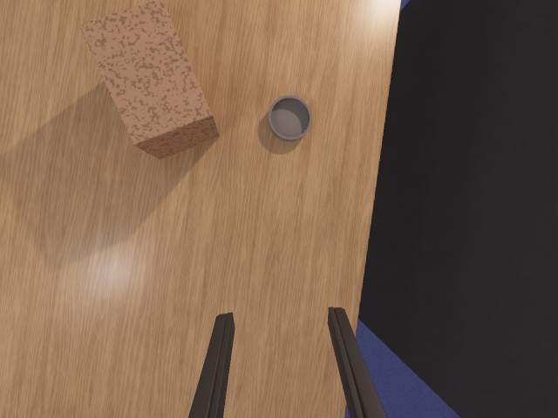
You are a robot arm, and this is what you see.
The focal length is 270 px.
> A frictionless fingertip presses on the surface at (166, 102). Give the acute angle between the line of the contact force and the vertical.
about 0°
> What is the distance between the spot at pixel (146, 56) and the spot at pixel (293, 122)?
about 17.7 centimetres
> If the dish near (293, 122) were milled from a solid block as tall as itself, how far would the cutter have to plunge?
about 0.9 centimetres
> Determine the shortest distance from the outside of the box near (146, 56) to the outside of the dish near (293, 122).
about 6.5 centimetres
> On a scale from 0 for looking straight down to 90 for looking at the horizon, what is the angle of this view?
about 8°
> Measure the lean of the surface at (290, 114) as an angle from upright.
about 90°
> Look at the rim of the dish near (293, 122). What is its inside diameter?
about 5.0 centimetres
